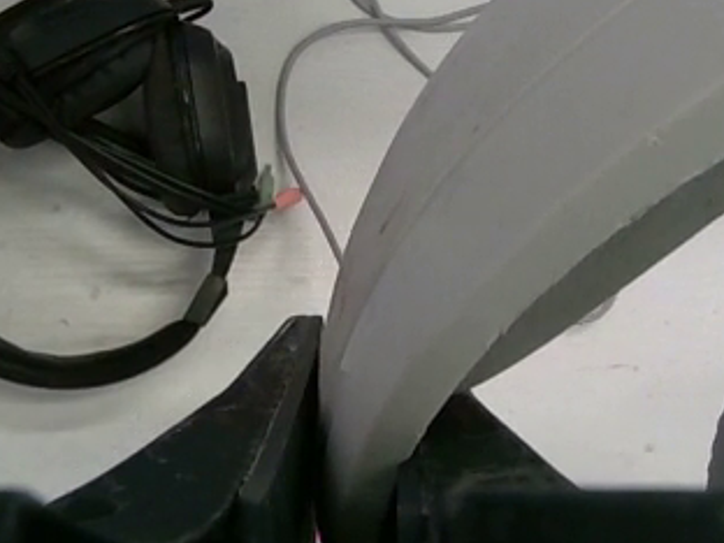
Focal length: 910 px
- Please estimate how far the surface at x=96, y=346 lies from the surface at x=590, y=200.
- Just about 399 millimetres.
- Camera distance of the surface at x=590, y=200?
- It's 74 millimetres away.
- Measure how far the surface at x=708, y=135 and the surface at x=518, y=182 are from each other.
- Around 17 millimetres.
- how much further is the surface at x=105, y=430 than the surface at x=500, y=196 from the cam
- Estimated 359 millimetres.
- Can you tell how far the surface at x=708, y=135 is from the camera?
- It's about 68 millimetres away.
